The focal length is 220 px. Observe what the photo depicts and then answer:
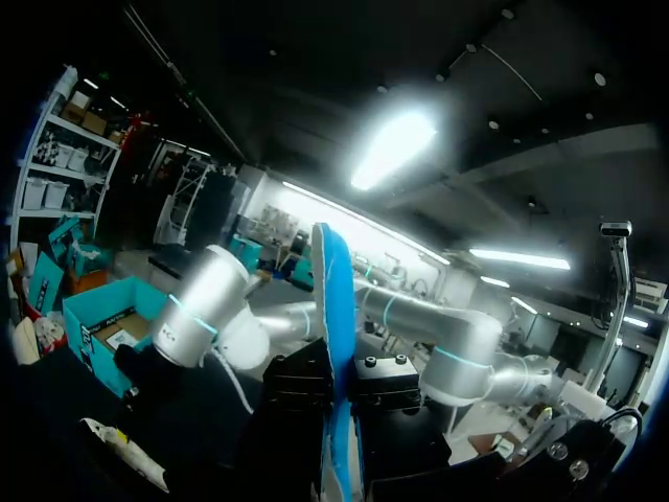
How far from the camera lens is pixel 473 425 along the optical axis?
5.588ft

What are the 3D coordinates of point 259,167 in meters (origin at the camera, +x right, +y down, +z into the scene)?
(-2.375, -2.627, 5.786)

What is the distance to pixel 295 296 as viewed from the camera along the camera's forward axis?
80.43 inches

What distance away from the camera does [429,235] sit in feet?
18.97

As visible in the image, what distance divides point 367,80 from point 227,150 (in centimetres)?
456.0

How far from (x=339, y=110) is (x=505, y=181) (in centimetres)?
256.1

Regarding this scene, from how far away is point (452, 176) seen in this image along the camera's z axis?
286.2cm

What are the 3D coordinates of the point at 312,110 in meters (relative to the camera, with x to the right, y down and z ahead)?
(-0.443, -2.250, 2.818)

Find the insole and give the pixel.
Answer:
[331,315]

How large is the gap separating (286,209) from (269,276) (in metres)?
4.01

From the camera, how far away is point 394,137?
7.410 feet

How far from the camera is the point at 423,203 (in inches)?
176.21

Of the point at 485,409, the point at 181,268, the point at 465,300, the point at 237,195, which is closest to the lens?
the point at 181,268

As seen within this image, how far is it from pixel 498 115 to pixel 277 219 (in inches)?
220.86

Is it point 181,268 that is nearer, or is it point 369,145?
point 181,268

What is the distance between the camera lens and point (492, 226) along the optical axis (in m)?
3.65

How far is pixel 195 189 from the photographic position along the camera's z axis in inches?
131.84

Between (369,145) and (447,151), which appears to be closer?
(447,151)
